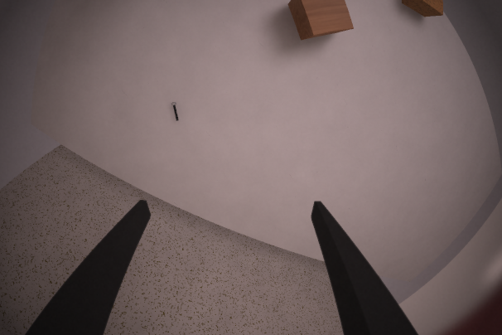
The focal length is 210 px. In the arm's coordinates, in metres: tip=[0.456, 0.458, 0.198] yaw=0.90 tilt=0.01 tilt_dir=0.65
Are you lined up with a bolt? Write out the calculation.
Bolt: pixel (175, 110)
Where the gripper would land: (237, 114)
Gap right in the picture ≈ -0.090 m
Gap up in the picture ≈ 0.012 m
Picture right, in the arm's axes = (cos(yaw), sin(yaw)) = (cos(0.90), sin(0.90)) = (0.622, 0.783)
Picture up, in the arm's axes = (-sin(yaw), cos(yaw)) = (-0.783, 0.622)
Move = gap right * picture right + gap up * picture up = -0.090 * (0.622, 0.783) + 0.012 * (-0.783, 0.622) = (-0.065, -0.063) m
Goal = tip + move = (0.456, 0.458) + (-0.065, -0.063) = (0.391, 0.395) m
Length of the move = sqrt((-0.065)^2 + (-0.063)^2) = 0.091 m
Lined up (within 0.02 m)? 0.091 >= 0.02, so no
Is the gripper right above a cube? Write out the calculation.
Cube: pixel (320, 12)
Where the gripper would land: (237, 114)
Gap right in the picture ≈ 0.097 m
Gap up in the picture ≈ 0.140 m
Picture right, in the arm's axes = (cos(yaw), sin(yaw)) = (cos(0.90), sin(0.90)) = (0.622, 0.783)
Picture up, in the arm's axes = (-sin(yaw), cos(yaw)) = (-0.783, 0.622)
Move = gap right * picture right + gap up * picture up = 0.097 * (0.622, 0.783) + 0.140 * (-0.783, 0.622) = (-0.049, 0.163) m
Goal = tip + move = (0.456, 0.458) + (-0.049, 0.163) = (0.407, 0.621) m
Length of the move = sqrt((-0.049)^2 + 0.163^2) = 0.170 m
Lined up (within 0.02 m)? 0.170 >= 0.02, so no
